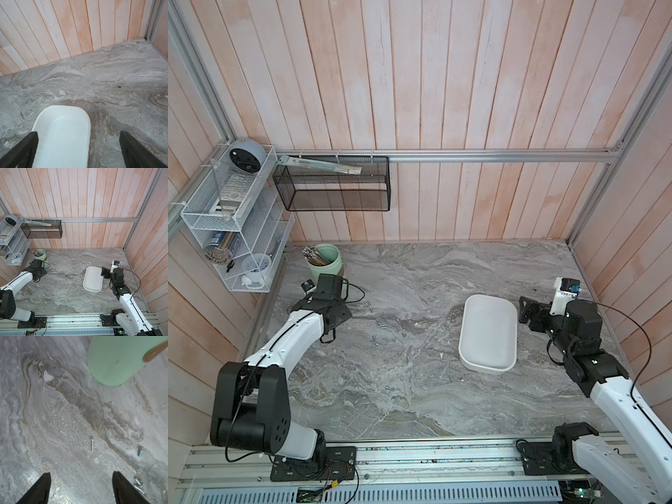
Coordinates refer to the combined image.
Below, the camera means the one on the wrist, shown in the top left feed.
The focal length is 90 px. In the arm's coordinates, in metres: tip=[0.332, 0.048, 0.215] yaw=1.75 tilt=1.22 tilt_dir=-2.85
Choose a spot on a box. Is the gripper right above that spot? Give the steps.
Box: pixel (64, 130)
Where the gripper would land: (102, 160)
Gap right in the picture ≈ -0.111 m
Gap up in the picture ≈ 0.071 m
Picture right, in the arm's axes = (cos(yaw), sin(yaw)) = (cos(1.75), sin(1.75)) = (-0.178, 0.984)
Picture up, in the arm's axes = (-sin(yaw), cos(yaw)) = (-0.984, -0.178)
Move = gap right × picture right + gap up × picture up = -0.111 × (-0.178, 0.984) + 0.071 × (-0.984, -0.178) = (-0.050, -0.122) m
New position = tip + move = (0.332, 0.048) + (-0.050, -0.122) = (0.282, -0.074) m
Distance to move = √((-0.050)² + (-0.122)²) = 0.132 m
Lined up (within 0.02 m)? 0.132 ≥ 0.02, so no
